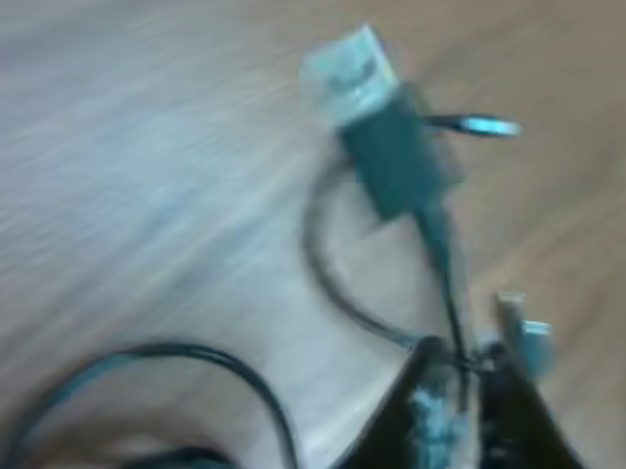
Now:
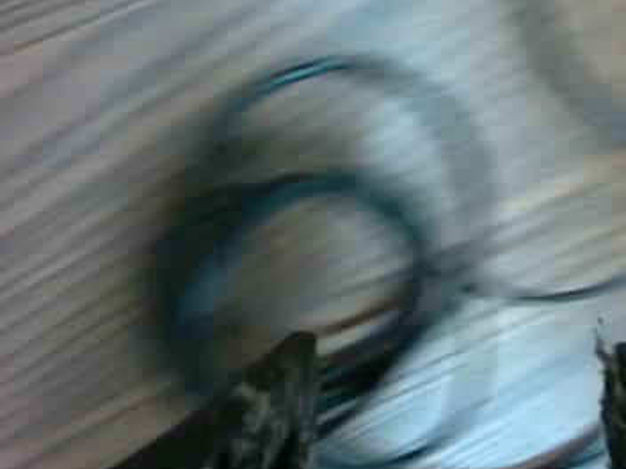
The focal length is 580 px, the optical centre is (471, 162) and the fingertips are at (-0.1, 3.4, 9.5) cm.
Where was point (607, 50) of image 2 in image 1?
[372, 279]
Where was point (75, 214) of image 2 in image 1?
out of view
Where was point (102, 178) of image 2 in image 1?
out of view
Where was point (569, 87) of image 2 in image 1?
[361, 313]
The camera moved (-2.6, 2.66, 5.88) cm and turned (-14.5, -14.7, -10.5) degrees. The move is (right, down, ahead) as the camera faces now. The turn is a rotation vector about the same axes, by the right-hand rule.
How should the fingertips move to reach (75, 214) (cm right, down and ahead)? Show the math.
In image 1: out of view, so can't triangulate
Estimated depth ≈ 20.0 cm
Right of the camera = (x - centre x) × depth / focal length = (75 - 471) × 20.0 / 580 = -13.7 cm
Down from the camera = (y - centre y) × depth / focal length = (214 - 162) × 20.0 / 580 = 1.8 cm
From the fingertips = (right, down, depth) - fingertips = (-13.7, 1.8, 20.0) - (-0.1, 3.4, 9.5) = (-13.6, -1.6, 10.5) cm
Between the fingers? no
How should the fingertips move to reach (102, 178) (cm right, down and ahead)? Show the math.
In image 1: out of view, so can't triangulate
Estimated depth ≈ 20.1 cm
Right of the camera = (x - centre x) × depth / focal length = (102 - 471) × 20.1 / 580 = -12.8 cm
Down from the camera = (y - centre y) × depth / focal length = (178 - 162) × 20.1 / 580 = 0.6 cm
From the fingertips = (right, down, depth) - fingertips = (-12.8, 0.6, 20.1) - (-0.1, 3.4, 9.5) = (-12.7, -2.8, 10.6) cm
Between the fingers? no
